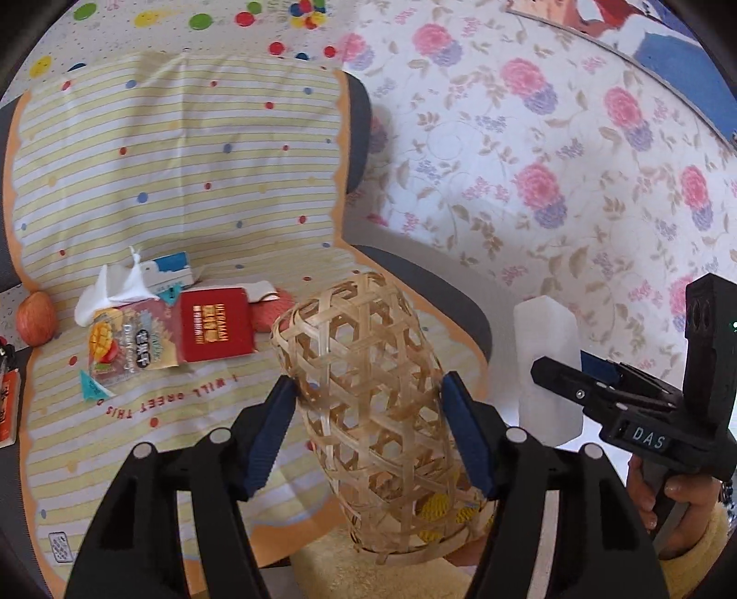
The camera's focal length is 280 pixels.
From where the camera stands, is pixel column 492, row 199 or the striped yellow cloth near column 184, row 161 closer? Return JSON.

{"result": "striped yellow cloth near column 184, row 161"}

From where this photo was taken, how far away is the mango snack bag near column 125, row 345, in mm? Return JSON.

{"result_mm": 207}

Next, the distance between the woven bamboo basket near column 368, row 396 and pixel column 401, row 345. (Unit: mm) Return JSON.

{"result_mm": 24}

Of the two, the red box near column 214, row 330 and the woven bamboo basket near column 368, row 396, which one is farther back? Return JSON.

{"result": "red box"}

What depth does the camera see the blue-white carton near column 168, row 272 at, in mm? Return JSON.

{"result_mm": 261}

What is the Euclidean distance between the blue-white carton near column 168, row 272 and the red box near column 214, row 330, in mm? Return JSON.

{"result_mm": 95}

distance the striped yellow cloth near column 184, row 161 and the mango snack bag near column 125, row 345
(Unit: mm) Return JSON.

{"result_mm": 240}

